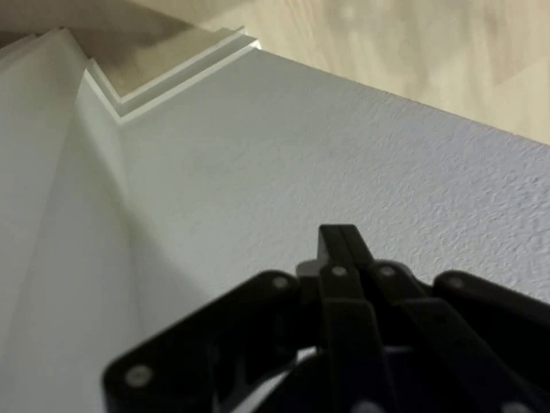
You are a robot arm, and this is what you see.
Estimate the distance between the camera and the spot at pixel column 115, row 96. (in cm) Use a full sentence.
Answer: The camera is separated from the spot at pixel column 115, row 96 by 103.0 centimeters.
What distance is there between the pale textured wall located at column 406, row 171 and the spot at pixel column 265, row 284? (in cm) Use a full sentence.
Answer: In the real scene, the pale textured wall located at column 406, row 171 and the spot at pixel column 265, row 284 are separated by 31.4 centimeters, point to point.
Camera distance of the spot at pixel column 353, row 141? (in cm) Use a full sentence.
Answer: The spot at pixel column 353, row 141 is at a depth of 48.1 centimeters.
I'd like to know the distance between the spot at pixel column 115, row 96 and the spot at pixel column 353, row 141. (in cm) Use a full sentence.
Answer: Taking depth into account, the spot at pixel column 115, row 96 and the spot at pixel column 353, row 141 are 75.9 centimeters apart.
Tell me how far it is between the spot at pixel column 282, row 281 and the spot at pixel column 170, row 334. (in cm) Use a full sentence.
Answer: Taking depth into account, the spot at pixel column 282, row 281 and the spot at pixel column 170, row 334 are 3.6 centimeters apart.
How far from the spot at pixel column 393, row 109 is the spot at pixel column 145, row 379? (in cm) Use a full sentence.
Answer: The spot at pixel column 145, row 379 and the spot at pixel column 393, row 109 are 47.1 centimeters apart.
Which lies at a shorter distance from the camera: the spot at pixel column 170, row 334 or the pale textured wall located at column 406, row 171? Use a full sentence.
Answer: Comparing the spot at pixel column 170, row 334 and the pale textured wall located at column 406, row 171, the smaller distance from the camera belongs to the spot at pixel column 170, row 334.
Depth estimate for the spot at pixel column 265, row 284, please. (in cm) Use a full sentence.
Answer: The camera is separated from the spot at pixel column 265, row 284 by 11.8 centimeters.
